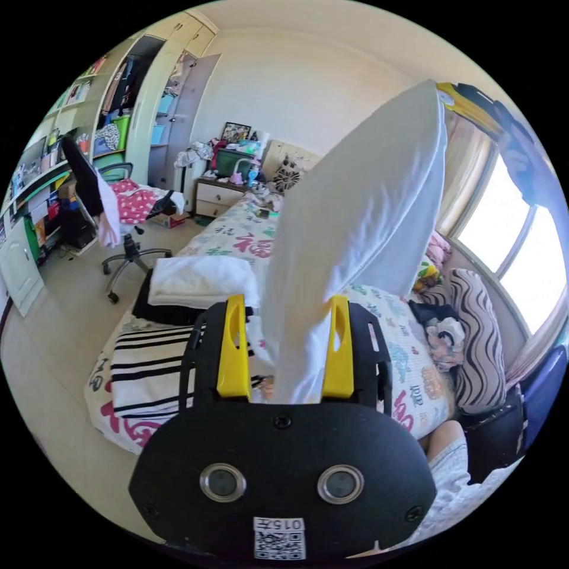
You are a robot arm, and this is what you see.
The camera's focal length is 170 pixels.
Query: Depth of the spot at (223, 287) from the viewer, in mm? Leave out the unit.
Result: 387
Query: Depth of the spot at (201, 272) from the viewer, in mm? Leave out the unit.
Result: 386
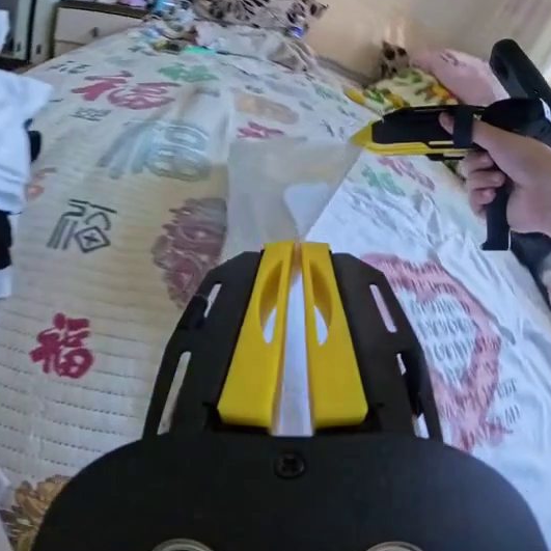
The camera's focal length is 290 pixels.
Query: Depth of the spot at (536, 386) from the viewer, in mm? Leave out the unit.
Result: 336
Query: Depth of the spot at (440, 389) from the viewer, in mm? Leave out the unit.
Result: 282
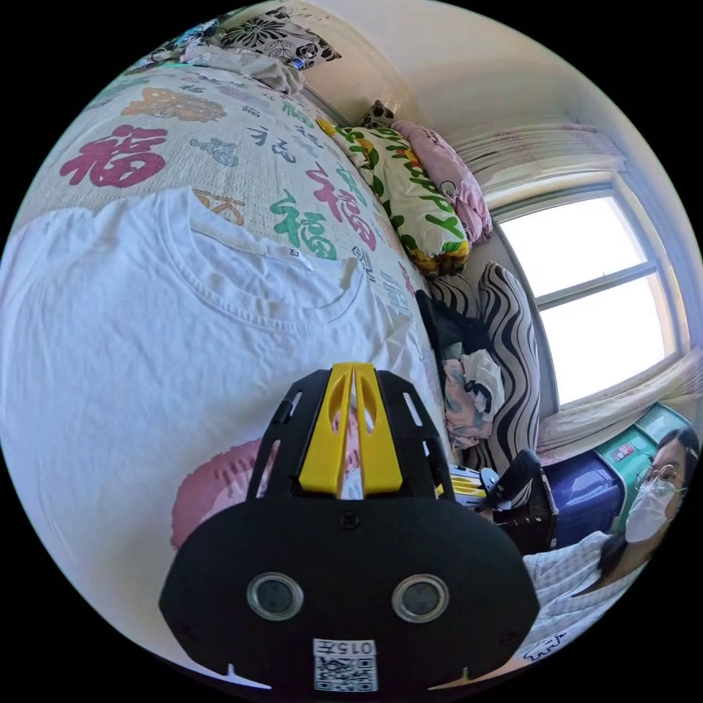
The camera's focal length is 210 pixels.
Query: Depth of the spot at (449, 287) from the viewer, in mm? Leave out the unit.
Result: 916
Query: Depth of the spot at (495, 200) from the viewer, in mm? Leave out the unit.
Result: 1024
